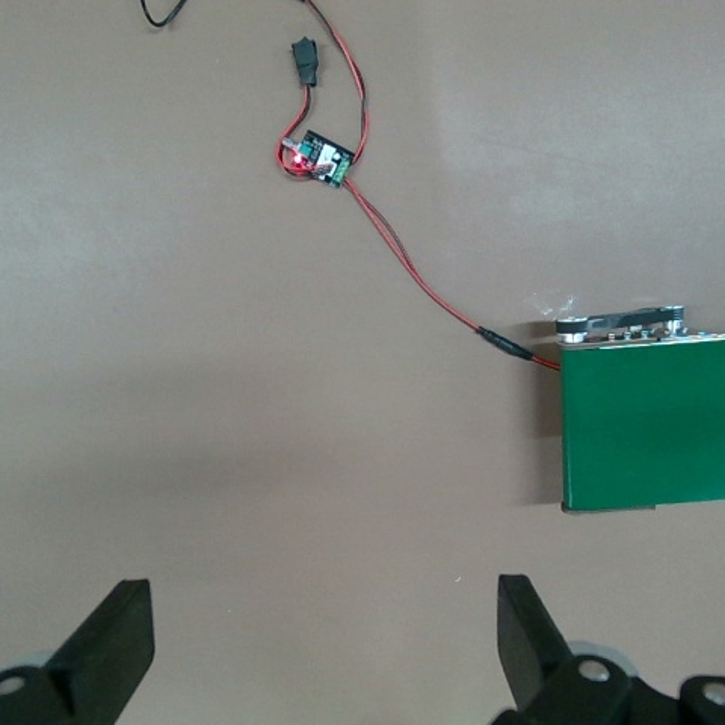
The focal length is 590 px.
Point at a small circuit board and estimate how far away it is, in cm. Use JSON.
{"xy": [322, 151], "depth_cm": 53.6}
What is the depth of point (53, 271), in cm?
57.1
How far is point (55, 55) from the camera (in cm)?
53.3
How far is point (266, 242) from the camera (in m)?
0.562
